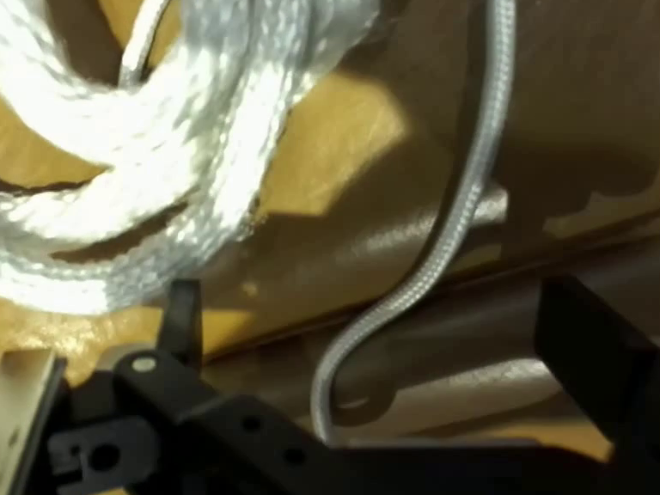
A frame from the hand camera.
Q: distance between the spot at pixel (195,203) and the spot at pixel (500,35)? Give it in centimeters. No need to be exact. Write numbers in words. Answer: nine centimetres
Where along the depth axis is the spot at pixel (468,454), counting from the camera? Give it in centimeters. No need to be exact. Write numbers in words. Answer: ten centimetres
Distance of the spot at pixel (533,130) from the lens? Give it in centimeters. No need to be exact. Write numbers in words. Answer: eighteen centimetres
